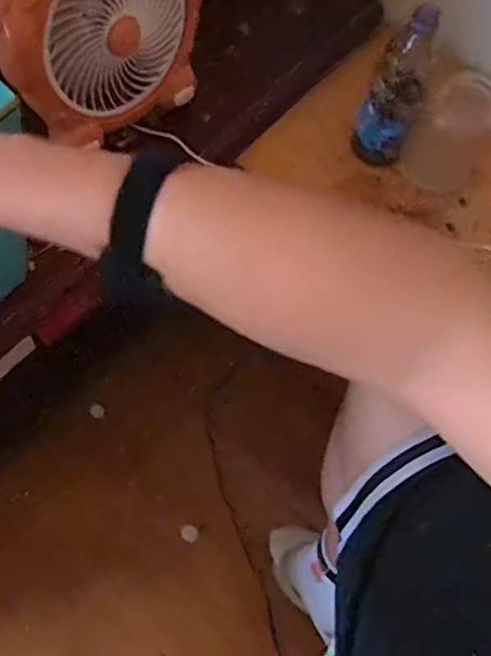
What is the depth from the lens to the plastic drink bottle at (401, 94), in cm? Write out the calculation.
Edge pixels: (434, 5), (366, 164)
Actual size across the line of sight ≈ 20.3 cm
Size in pixels = √((434 − 366)² + (164 − 5)²) = 173 px
Focal length ≈ 620 px
Depth = focal length × actual size ÷ size in pixels = 620 × 20.3 ÷ 173 = 72.8 cm
